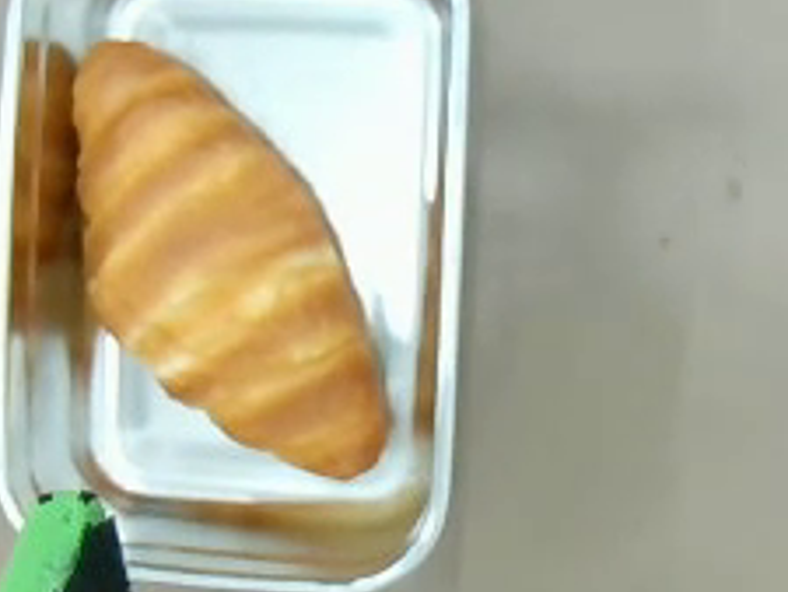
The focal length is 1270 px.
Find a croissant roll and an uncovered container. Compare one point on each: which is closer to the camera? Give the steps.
Croissant roll: at (208, 250), depth ≈ 34.8 cm
Uncovered container: at (316, 8), depth ≈ 38.5 cm
Comparison: 34.8 < 38.5
Answer: croissant roll
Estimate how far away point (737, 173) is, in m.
0.382
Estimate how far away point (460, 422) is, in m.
0.387
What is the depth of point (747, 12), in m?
0.381
